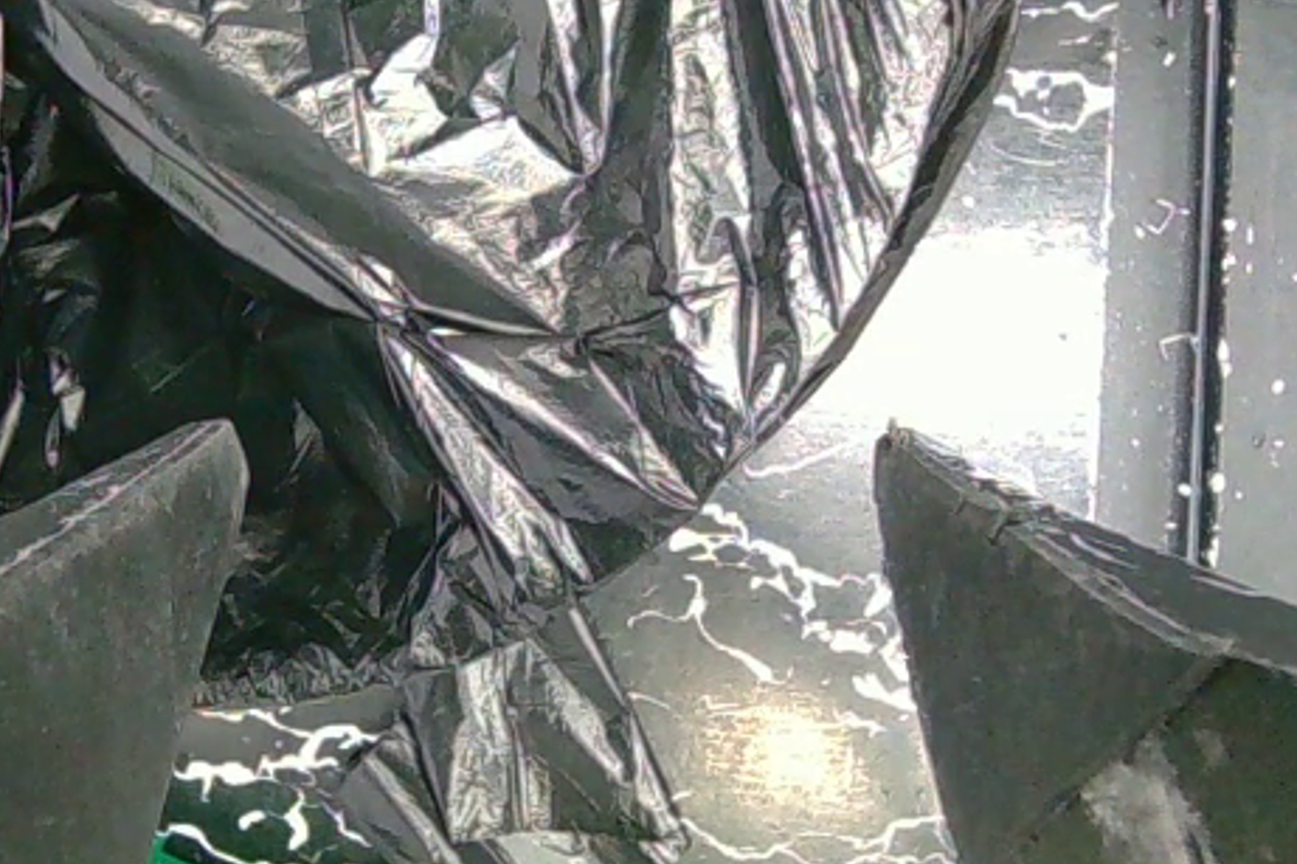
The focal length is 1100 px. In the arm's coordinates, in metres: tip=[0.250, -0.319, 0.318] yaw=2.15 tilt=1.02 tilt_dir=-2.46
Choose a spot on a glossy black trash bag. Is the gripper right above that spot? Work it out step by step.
Glossy black trash bag: pixel (431, 52)
Where the gripper would land: (576, 453)
Gap right in the picture ≈ -0.028 m
Gap up in the picture ≈ 0.069 m
Picture right, in the arm's axes = (cos(yaw), sin(yaw)) = (cos(2.15), sin(2.15)) = (-0.547, 0.837)
Picture up, in the arm's axes = (-sin(yaw), cos(yaw)) = (-0.837, -0.547)
Move = gap right × picture right + gap up × picture up = -0.028 × (-0.547, 0.837) + 0.069 × (-0.837, -0.547) = (-0.042, -0.061) m
New position = tip + move = (0.250, -0.319) + (-0.042, -0.061) = (0.208, -0.380) m
Length of the move = √((-0.042)² + (-0.061)²) = 0.074 m
Lined up (within 0.02 m)? 0.074 ≥ 0.02, so no
